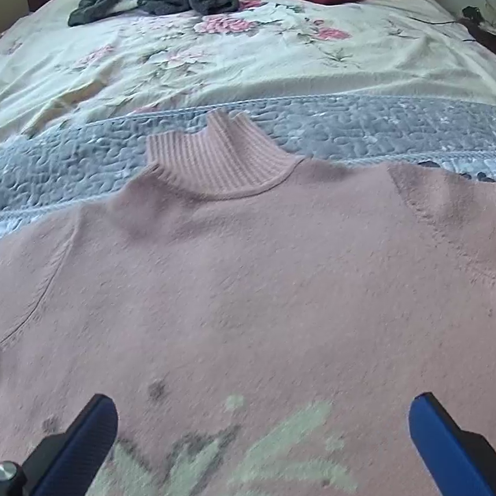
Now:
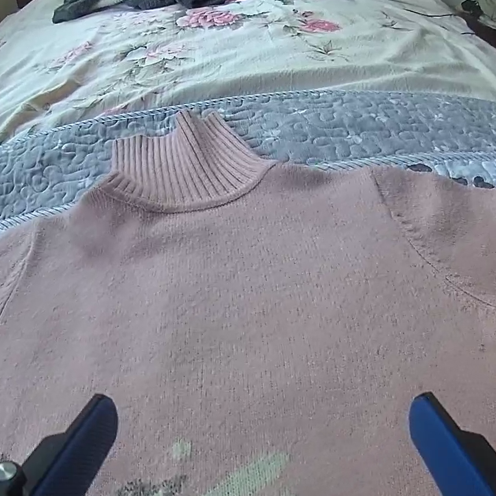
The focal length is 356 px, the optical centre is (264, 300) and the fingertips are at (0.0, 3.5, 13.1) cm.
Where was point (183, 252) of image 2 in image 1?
[225, 234]
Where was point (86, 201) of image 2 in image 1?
[130, 188]
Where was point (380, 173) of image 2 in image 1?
[396, 168]
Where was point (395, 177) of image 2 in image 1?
[409, 171]
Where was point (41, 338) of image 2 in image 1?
[91, 310]
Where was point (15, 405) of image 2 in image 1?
[66, 371]
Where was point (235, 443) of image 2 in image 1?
[284, 394]
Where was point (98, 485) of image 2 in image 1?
[154, 439]
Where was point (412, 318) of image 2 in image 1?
[430, 288]
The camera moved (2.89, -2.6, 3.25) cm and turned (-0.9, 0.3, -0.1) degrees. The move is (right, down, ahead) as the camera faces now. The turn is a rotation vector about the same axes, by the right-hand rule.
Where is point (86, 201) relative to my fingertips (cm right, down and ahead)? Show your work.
Same point in image 1: (130, 188)
Lens distortion: too large to triangulate
Estimated depth ≈ 28.0 cm
Right of the camera ≈ -15.9 cm
Down from the camera ≈ -8.9 cm
From the fingertips = (right, down, depth) − fingertips = (-15.9, -8.9, 28.0) − (0.0, 3.5, 13.1) = (-15.9, -12.4, 14.9) cm
Is that point where the fingertips would close? no
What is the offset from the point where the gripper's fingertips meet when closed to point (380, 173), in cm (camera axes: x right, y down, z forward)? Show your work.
Same point in image 1: (396, 168)
Lens distortion: too large to triangulate
Estimated depth ≈ 30.1 cm
Right of the camera ≈ 10.7 cm
Down from the camera ≈ -11.8 cm
From the fingertips = (right, down, depth) − fingertips = (10.7, -11.8, 30.1) − (0.0, 3.5, 13.1) = (10.7, -15.3, 17.0) cm
Is that point where the fingertips would close? no
